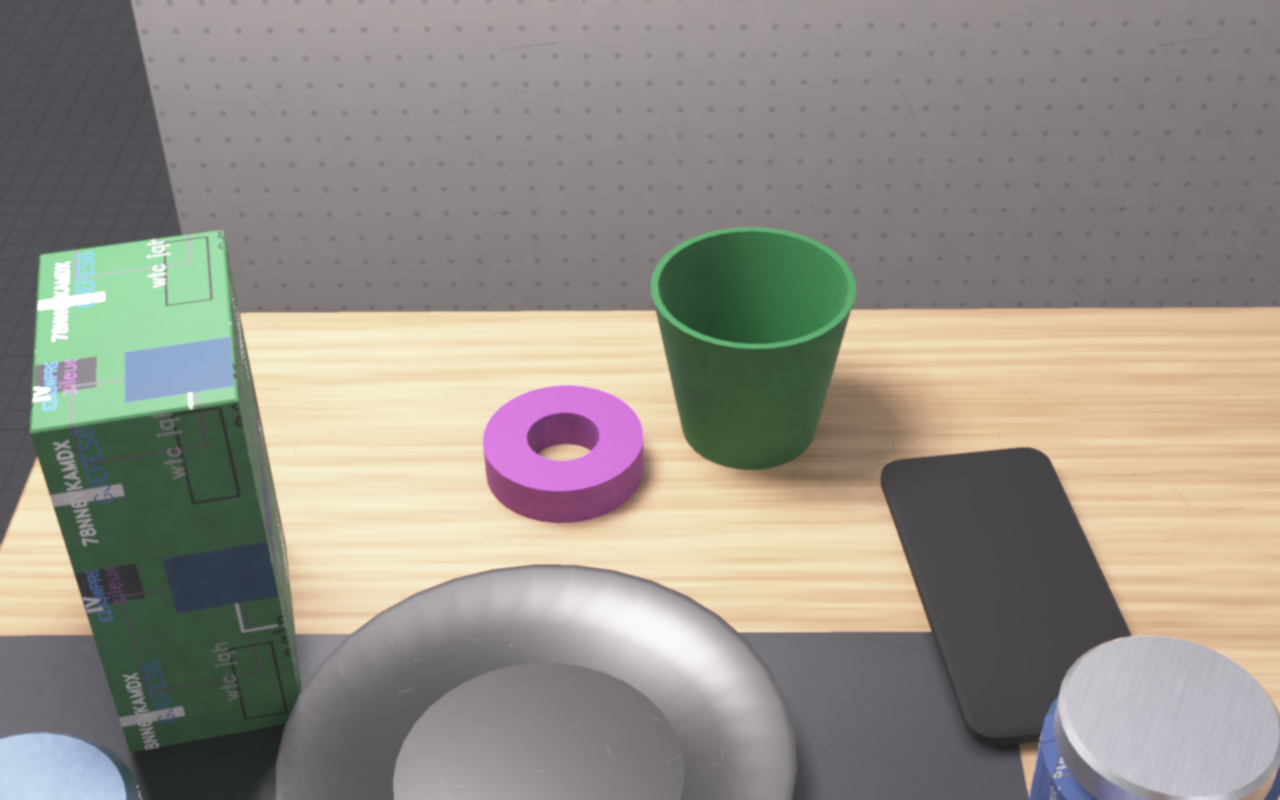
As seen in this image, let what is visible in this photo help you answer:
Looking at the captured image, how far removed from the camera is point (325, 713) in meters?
0.664

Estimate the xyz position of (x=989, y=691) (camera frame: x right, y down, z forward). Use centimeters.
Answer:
(13.3, 11.1, 67.6)

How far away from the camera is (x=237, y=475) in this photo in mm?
597

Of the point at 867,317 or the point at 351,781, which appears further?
the point at 867,317

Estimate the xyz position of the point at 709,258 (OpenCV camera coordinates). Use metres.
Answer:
(0.031, -0.063, 0.794)

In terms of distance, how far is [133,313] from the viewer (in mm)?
614

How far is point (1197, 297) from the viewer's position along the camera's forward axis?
3.617 ft

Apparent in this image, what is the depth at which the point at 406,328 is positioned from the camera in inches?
34.26

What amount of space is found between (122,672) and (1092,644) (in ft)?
1.204

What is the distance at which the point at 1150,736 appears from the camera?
0.542 meters

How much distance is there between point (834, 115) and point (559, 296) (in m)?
0.208

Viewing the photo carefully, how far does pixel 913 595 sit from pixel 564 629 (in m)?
0.144

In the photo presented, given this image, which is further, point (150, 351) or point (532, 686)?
point (532, 686)

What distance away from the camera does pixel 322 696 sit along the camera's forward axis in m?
0.669

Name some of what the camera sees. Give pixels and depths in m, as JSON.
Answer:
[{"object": "box", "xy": [165, 486], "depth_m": 0.593}, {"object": "cup", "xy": [751, 305], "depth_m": 0.810}]

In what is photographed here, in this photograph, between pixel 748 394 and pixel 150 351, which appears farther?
pixel 748 394

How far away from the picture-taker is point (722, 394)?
2.468ft

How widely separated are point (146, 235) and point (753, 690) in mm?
1977
